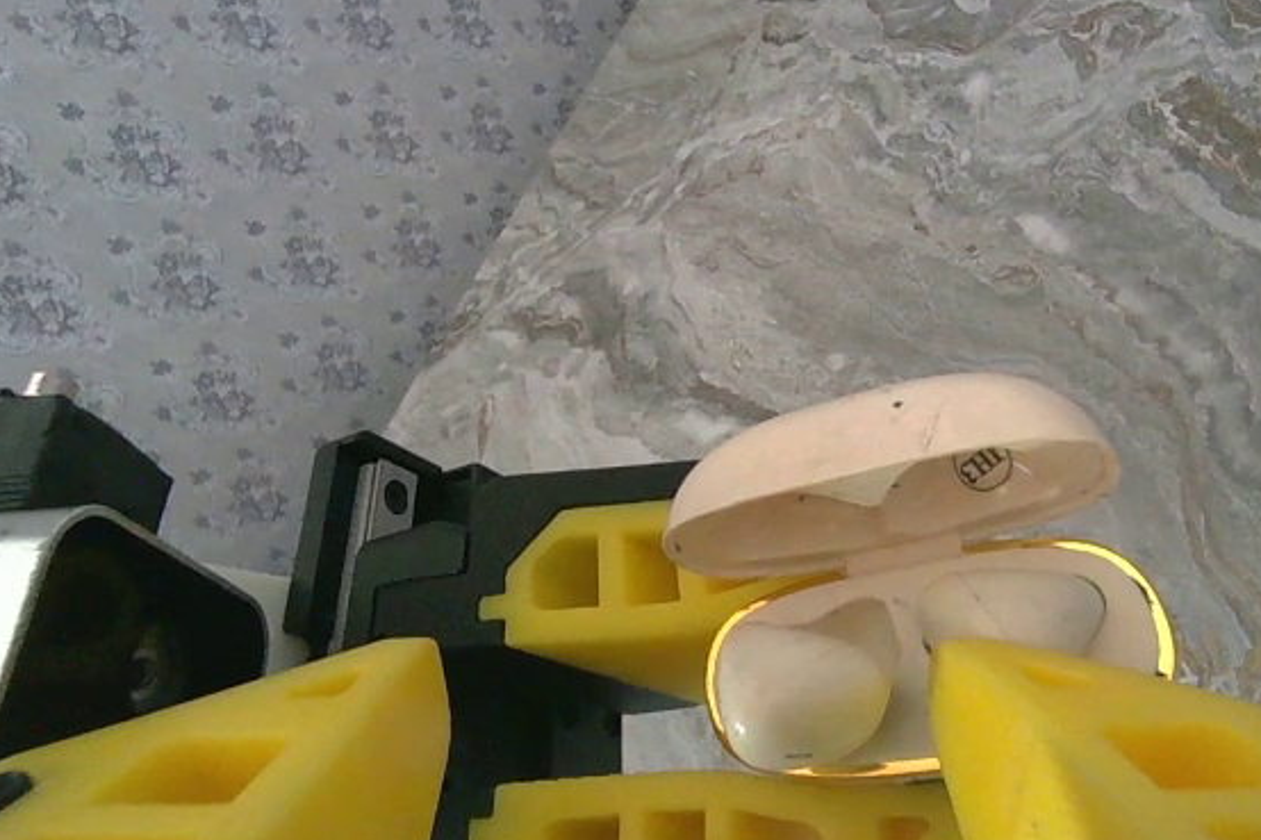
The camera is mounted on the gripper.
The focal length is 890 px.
1. What's the biggest dimension of the lid?
Around 4.7 centimetres.
2. Report the point-to-point distance between the lid seen at (x=925, y=463) and the charging case seen at (x=879, y=488).
Around 0.7 centimetres.
